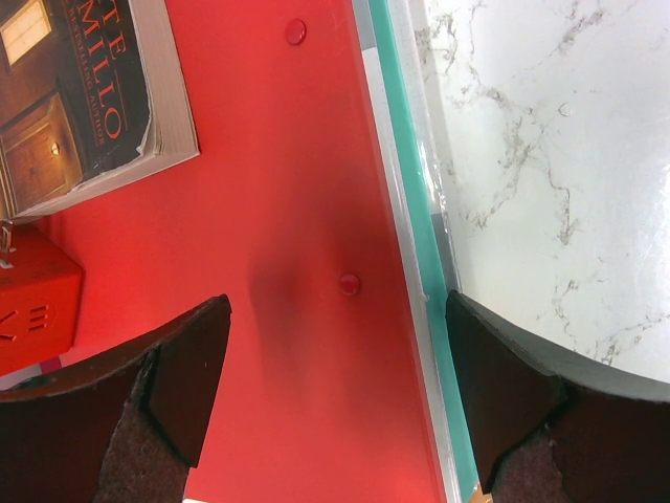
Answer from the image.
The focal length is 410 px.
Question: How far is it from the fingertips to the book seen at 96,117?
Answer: 126 millimetres

